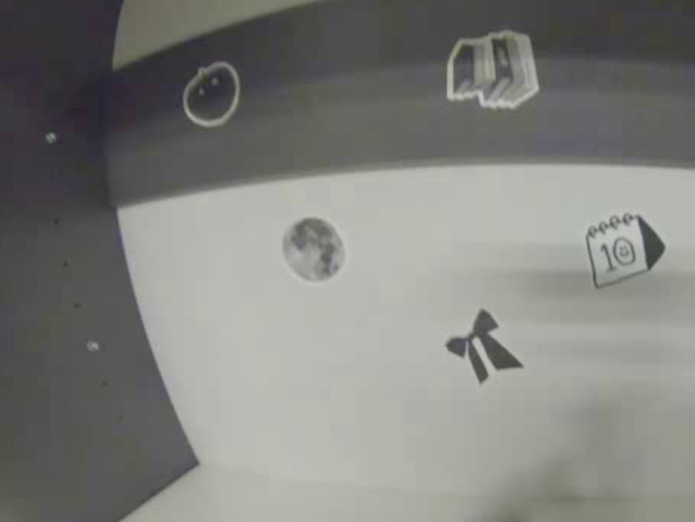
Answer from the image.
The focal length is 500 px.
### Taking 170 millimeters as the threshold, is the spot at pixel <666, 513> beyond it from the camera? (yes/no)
yes

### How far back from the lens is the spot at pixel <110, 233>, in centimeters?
Relative to the camera, the spot at pixel <110, 233> sits at a depth of 32.6 centimeters.

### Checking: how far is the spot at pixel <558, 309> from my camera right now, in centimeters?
The distance from the camera to the spot at pixel <558, 309> is 23.5 centimeters.

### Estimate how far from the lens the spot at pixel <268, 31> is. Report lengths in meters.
The spot at pixel <268, 31> is at a depth of 0.256 meters.

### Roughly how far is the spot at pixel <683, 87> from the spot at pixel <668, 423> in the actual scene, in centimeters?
Between the spot at pixel <683, 87> and the spot at pixel <668, 423>, the distance is 21.9 centimeters.

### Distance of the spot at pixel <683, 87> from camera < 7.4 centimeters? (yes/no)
no

